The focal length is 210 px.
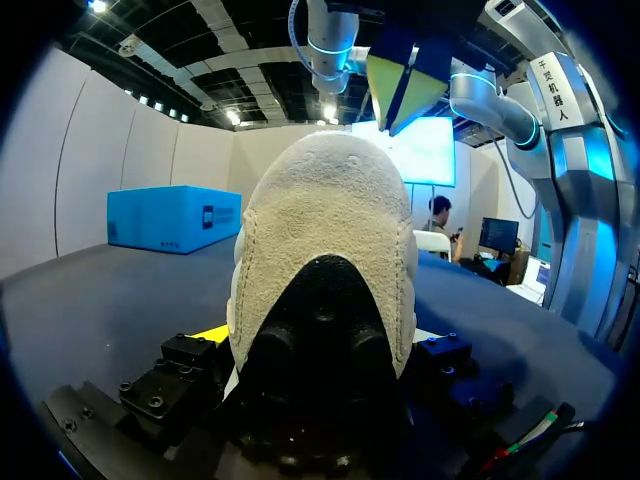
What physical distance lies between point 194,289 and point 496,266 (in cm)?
249.9

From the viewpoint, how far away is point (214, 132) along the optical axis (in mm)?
2252

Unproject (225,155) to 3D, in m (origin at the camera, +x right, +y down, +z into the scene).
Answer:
(-1.239, -1.197, 2.459)

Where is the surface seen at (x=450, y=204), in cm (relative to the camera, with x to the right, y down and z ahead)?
(127.9, -39.1, 173.2)

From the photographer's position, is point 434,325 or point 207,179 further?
point 207,179

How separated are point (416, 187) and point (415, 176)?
1.530ft

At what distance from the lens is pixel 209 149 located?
2.267 metres

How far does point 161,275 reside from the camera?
249 millimetres

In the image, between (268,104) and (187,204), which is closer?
(187,204)

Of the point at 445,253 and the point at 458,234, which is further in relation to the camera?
the point at 458,234

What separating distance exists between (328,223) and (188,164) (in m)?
2.757

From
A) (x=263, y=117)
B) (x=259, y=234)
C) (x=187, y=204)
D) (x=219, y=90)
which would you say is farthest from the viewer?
(x=263, y=117)

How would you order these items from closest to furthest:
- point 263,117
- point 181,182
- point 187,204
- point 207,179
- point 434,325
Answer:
point 434,325 → point 187,204 → point 181,182 → point 207,179 → point 263,117

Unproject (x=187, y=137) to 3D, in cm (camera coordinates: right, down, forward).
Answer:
(-160.8, -132.3, 199.2)

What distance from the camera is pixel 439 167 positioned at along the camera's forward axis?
148.5 cm

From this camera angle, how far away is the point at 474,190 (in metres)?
2.007

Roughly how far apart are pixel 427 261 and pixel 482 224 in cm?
238.7

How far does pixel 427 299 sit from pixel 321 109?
5996 mm

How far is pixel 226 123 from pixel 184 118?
1.294m

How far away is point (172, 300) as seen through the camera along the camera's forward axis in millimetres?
188

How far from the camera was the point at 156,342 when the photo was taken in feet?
0.379

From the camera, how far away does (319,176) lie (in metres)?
0.078

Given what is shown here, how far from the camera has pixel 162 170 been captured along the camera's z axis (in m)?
1.824
